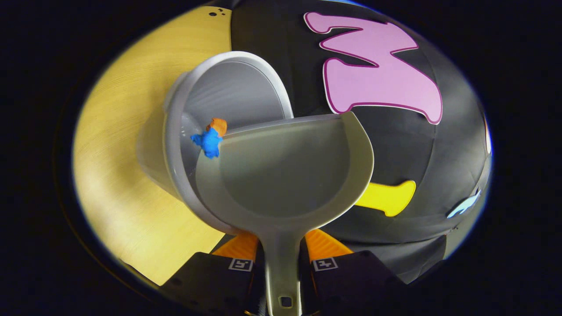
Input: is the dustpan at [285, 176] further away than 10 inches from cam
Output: No
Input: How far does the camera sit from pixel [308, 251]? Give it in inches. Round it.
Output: Around 3 inches
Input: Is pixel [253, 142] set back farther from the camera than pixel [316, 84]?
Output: No
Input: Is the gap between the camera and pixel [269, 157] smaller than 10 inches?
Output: Yes
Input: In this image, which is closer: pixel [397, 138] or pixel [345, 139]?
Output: Pixel [345, 139]
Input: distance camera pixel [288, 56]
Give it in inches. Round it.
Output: Around 10 inches
